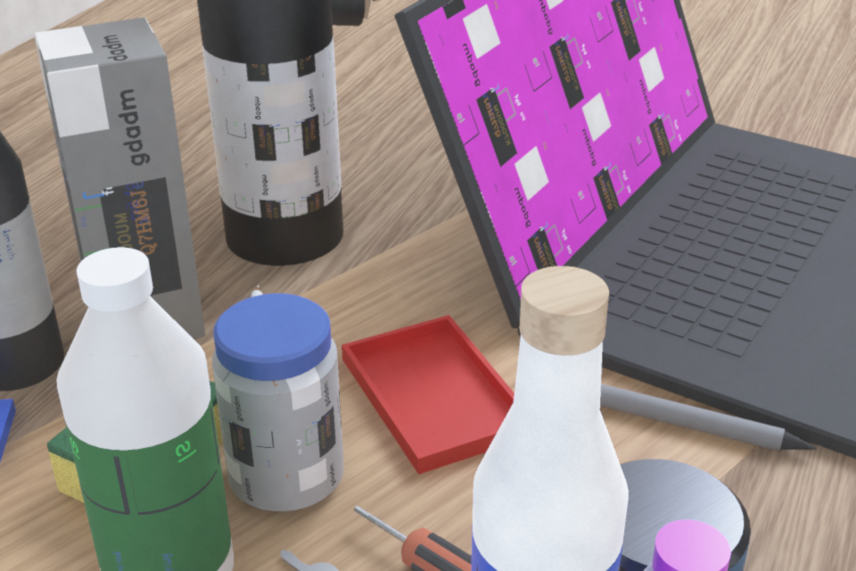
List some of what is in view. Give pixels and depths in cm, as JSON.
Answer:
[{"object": "bottle", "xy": [143, 426], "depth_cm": 50.8}, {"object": "tray", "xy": [431, 391], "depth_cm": 71.4}]

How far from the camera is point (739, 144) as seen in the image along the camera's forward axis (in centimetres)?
96.4

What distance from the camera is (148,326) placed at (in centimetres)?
50.5

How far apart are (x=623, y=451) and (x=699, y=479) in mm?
75

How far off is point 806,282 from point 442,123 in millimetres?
280

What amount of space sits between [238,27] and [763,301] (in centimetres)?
38.7

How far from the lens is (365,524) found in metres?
0.627

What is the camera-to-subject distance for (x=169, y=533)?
0.545 meters

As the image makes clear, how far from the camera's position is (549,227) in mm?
788

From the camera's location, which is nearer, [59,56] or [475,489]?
[475,489]

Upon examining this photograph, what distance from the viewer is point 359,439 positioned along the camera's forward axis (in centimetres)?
68.3

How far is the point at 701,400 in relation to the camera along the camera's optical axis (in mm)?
705

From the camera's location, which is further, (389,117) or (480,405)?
(389,117)

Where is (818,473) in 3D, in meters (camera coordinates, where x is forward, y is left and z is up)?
(0.658, -0.221, -0.106)

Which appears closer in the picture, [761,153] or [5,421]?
[5,421]

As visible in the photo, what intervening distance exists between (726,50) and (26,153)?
670 millimetres

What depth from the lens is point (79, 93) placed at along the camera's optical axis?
0.649 meters

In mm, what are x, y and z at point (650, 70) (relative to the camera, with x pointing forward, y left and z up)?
(914, -174, 168)
